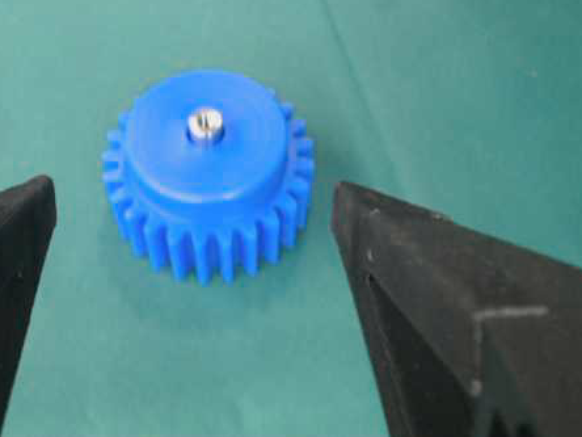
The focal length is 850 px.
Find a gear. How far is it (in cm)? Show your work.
Position in the image: (209, 167)
Endpoints: (208, 71), (208, 281)
Size in pixels = 281 − 71 = 210 px
True size ≈ 7.9 cm
Distance from the camera = focal length × true size / size in pixels = 850 × 7.9 / 210 = 32.0 cm
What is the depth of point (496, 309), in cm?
9.7
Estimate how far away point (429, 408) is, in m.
0.12
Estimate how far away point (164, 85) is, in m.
0.32
